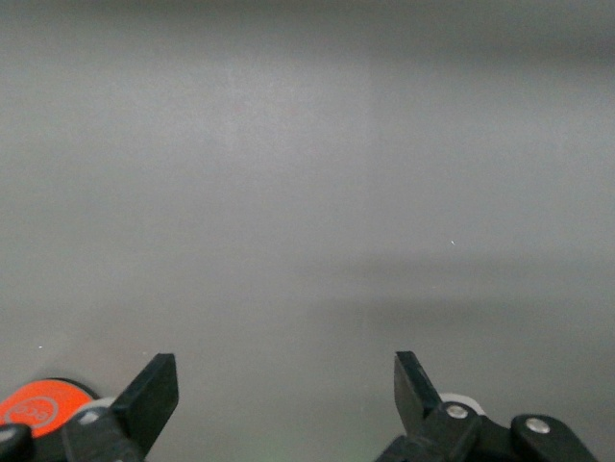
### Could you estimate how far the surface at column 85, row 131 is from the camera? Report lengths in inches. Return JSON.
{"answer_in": 22.8}

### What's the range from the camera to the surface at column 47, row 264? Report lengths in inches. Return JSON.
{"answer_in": 24.4}

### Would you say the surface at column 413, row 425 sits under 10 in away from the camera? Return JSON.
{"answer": true}

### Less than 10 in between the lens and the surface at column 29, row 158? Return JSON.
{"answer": false}

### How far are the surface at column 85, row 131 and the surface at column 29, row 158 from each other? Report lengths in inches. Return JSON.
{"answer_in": 4.1}

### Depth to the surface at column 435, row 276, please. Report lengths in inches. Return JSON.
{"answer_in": 23.6}

